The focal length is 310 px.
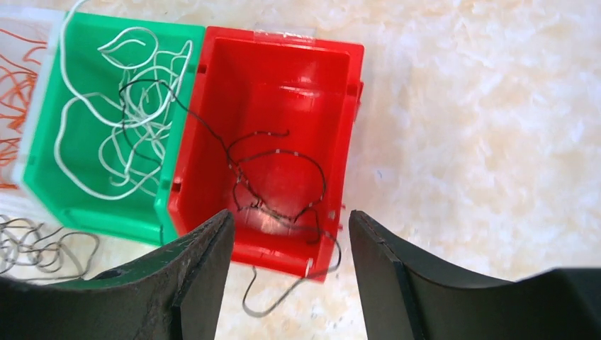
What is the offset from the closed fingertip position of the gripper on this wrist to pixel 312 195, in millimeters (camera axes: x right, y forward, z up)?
(15, 136, -1)

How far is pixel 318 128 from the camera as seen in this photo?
0.291 m

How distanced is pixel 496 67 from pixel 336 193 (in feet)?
0.674

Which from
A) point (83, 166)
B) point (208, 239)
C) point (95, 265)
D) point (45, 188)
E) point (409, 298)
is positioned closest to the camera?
point (409, 298)

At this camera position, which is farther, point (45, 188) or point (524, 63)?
point (524, 63)

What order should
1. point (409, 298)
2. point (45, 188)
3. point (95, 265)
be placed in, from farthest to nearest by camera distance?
point (95, 265) → point (45, 188) → point (409, 298)

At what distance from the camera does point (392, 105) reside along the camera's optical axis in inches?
11.33

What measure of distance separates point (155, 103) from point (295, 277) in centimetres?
21.7

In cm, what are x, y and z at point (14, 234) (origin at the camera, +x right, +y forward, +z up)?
(-30.0, 31.7, -6.6)

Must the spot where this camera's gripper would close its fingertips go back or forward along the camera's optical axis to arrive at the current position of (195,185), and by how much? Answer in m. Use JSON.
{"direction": "forward", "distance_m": 0.085}

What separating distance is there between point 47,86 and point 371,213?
0.944 feet

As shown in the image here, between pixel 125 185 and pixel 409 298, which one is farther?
pixel 125 185

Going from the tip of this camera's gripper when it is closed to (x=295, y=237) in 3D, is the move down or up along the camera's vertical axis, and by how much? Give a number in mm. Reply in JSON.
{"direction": "down", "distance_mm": 39}

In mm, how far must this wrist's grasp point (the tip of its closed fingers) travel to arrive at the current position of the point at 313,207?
135

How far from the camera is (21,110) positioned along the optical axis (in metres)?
0.316

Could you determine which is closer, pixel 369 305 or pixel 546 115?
pixel 369 305

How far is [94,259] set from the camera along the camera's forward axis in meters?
0.304

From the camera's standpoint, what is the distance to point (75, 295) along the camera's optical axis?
4.3cm

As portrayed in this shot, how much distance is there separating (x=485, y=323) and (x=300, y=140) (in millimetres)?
251

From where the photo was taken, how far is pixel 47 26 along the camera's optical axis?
25.2 cm

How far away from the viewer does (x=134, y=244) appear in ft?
0.987

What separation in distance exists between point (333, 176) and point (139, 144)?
20.1 centimetres

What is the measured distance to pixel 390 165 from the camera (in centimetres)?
28.2

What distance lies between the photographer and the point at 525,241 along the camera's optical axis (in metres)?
0.262

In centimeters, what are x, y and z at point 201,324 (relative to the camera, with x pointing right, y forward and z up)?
(-3.2, 9.8, -4.9)

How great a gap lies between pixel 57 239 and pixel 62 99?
0.156 metres

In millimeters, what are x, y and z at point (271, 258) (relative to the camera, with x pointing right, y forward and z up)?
(-23, 240, -68)
